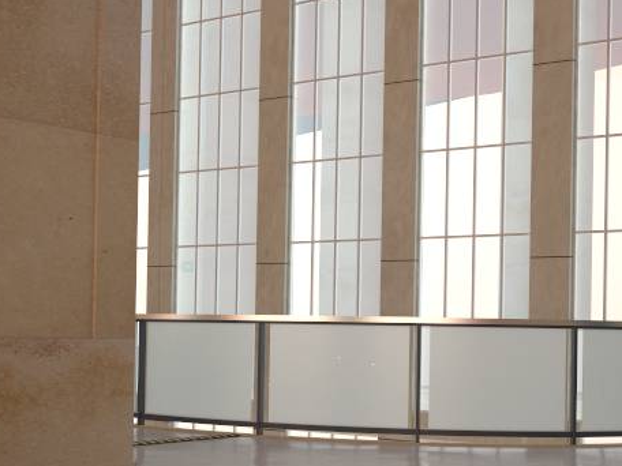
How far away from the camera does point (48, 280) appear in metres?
11.9

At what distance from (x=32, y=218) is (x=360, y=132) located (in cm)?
1337

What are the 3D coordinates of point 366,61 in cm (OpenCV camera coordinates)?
(112, -343, 2455)

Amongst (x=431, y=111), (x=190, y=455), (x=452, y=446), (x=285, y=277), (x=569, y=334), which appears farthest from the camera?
(x=285, y=277)

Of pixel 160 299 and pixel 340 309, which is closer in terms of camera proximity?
pixel 340 309

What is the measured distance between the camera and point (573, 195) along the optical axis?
70.1 feet

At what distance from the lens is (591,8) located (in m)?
21.5

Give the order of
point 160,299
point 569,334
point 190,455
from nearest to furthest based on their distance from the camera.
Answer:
point 190,455, point 569,334, point 160,299

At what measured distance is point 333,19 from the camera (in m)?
25.2

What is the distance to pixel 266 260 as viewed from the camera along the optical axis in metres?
25.6

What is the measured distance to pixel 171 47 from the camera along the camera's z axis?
27.9m

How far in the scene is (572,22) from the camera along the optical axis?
21.5m

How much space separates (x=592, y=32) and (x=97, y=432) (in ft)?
42.4

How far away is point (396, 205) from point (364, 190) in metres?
0.96

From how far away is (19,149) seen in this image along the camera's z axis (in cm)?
1167

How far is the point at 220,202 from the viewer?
87.9ft

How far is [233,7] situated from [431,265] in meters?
7.80

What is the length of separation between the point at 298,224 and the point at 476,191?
4.36 metres

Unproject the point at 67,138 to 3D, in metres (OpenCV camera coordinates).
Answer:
(-2.39, -0.92, 12.12)

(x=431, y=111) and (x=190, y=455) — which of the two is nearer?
(x=190, y=455)

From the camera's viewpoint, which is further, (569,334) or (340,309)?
(340,309)

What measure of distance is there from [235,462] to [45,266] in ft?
12.0

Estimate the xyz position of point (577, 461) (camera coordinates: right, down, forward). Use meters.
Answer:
(3.30, 2.82, 14.64)
